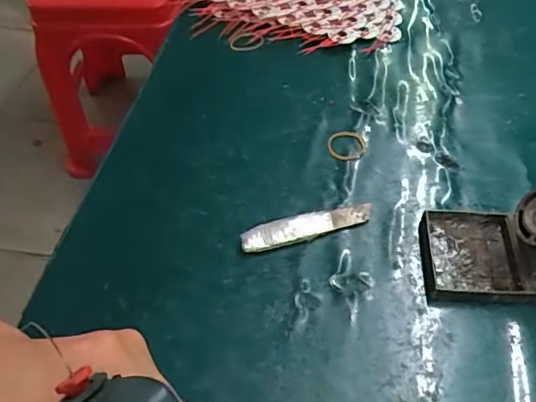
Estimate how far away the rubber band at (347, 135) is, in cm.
44.3
